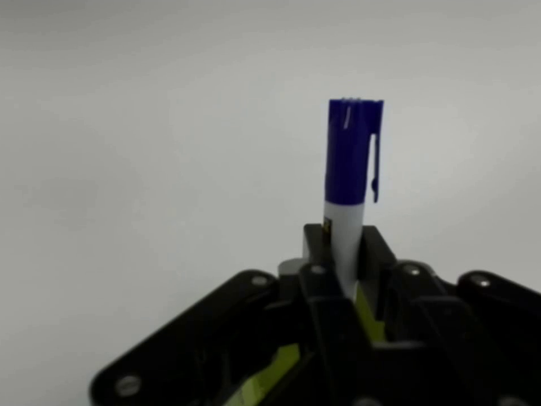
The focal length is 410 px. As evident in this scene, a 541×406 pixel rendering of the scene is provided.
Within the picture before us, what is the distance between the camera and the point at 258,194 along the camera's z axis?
296 mm

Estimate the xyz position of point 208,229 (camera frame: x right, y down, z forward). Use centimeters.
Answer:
(-4.2, 1.8, 27.7)

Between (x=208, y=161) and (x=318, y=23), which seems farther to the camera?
(x=318, y=23)

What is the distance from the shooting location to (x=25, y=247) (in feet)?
0.783

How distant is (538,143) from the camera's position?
1.340 ft

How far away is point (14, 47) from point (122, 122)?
8.3cm

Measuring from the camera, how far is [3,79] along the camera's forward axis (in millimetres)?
264

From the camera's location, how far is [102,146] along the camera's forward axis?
0.271m

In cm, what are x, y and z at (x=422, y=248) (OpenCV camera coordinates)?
(12.0, 3.6, 32.7)

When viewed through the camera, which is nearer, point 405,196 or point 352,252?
point 352,252

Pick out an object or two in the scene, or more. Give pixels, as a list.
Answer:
- cup [284,359]

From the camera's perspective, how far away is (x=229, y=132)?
1.000 ft

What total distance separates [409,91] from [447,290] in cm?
28.9

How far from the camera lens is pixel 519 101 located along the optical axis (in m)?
0.419

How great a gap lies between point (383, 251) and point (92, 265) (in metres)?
0.179

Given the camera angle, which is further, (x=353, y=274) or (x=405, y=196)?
(x=405, y=196)

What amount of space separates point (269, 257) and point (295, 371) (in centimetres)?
19.3

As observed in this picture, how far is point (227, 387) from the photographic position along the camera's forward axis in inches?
4.18
